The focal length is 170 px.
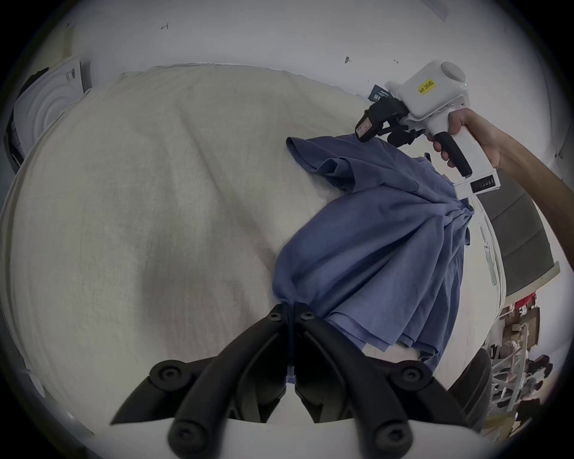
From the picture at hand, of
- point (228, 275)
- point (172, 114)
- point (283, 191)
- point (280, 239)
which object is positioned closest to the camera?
point (228, 275)

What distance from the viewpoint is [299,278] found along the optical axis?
121mm

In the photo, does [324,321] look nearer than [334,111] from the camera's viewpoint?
Yes

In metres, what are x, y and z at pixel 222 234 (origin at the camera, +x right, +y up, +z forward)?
(-0.046, -0.003, 0.116)

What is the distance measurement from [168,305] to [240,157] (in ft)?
0.476

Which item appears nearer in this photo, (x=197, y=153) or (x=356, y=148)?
(x=197, y=153)

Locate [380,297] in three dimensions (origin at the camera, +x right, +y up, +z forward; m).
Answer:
(0.078, -0.057, 0.123)

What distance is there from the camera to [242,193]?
0.138 m

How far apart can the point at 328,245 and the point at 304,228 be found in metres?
0.025

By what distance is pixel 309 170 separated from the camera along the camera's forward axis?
177 mm

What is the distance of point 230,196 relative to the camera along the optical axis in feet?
0.437

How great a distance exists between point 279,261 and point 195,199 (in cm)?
8.3

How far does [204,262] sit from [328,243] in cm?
9.6

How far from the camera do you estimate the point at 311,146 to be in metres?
0.190

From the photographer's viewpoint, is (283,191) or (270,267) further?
(283,191)

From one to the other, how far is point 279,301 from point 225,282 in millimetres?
37

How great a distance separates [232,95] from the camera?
0.241 metres

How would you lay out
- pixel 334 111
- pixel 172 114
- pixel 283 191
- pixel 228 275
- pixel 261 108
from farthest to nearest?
1. pixel 334 111
2. pixel 261 108
3. pixel 172 114
4. pixel 283 191
5. pixel 228 275

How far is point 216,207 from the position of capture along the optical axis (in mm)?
125

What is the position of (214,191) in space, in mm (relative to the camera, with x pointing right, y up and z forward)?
(-61, 33, 131)

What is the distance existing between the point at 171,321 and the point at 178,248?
0.049 metres

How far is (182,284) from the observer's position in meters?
0.093

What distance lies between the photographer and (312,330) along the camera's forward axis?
0.241 feet
